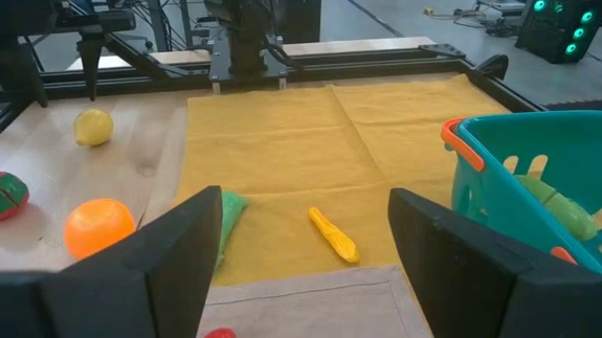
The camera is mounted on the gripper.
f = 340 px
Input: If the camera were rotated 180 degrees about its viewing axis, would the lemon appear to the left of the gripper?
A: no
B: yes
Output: A
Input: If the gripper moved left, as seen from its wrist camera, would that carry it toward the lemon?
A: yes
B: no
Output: A
